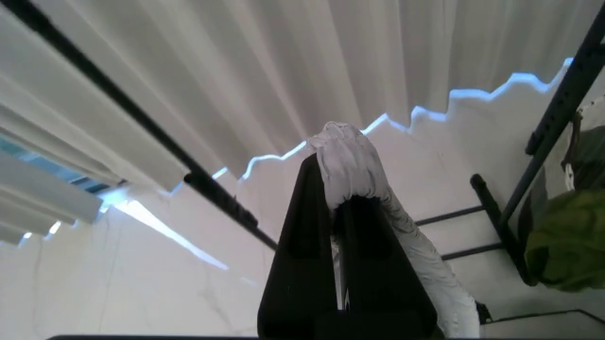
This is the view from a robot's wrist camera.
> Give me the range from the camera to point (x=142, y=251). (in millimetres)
1473 millimetres
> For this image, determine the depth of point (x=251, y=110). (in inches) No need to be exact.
49 inches
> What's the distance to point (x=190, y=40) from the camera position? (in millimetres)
976 millimetres
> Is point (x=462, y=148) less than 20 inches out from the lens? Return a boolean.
false
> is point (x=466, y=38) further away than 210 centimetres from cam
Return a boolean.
false
